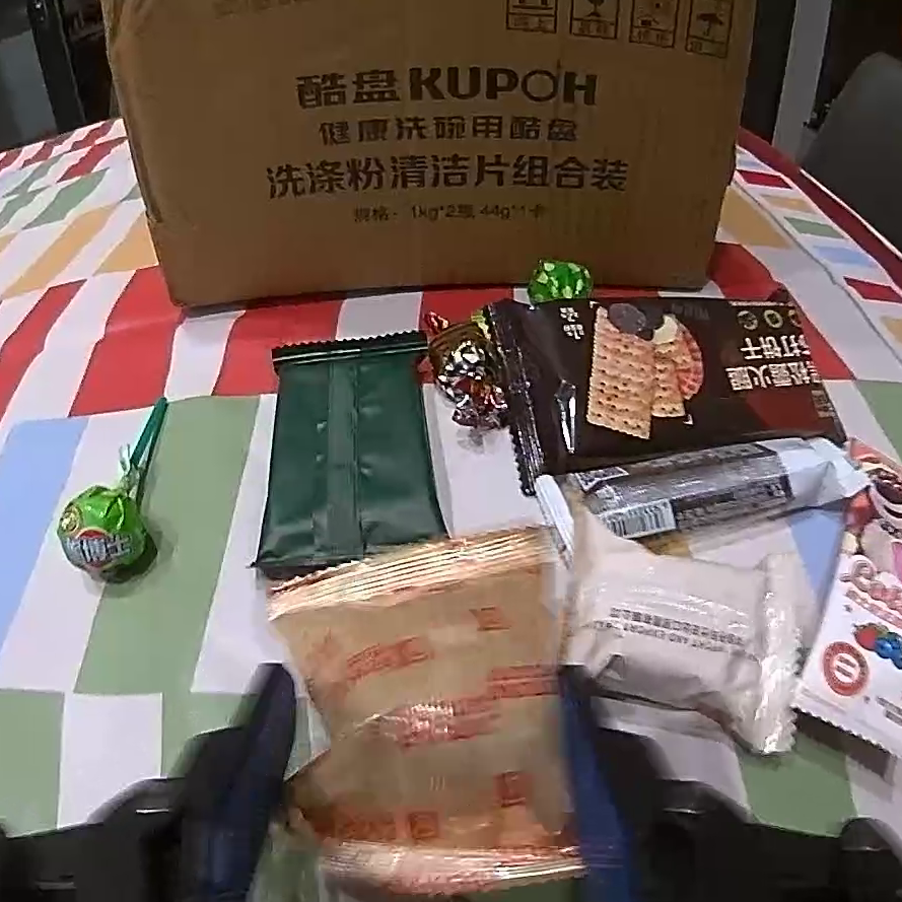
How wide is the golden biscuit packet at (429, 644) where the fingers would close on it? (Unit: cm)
I'd put it at 4.0 cm.
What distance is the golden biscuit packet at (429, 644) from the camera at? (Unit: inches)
4.3 in or so.
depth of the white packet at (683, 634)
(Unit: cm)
About 12.4 cm.
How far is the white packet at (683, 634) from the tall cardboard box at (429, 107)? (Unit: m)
Somewhere around 0.185 m.
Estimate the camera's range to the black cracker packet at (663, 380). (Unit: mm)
Estimated at 180 mm.
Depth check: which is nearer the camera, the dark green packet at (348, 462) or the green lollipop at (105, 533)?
The green lollipop is nearer.
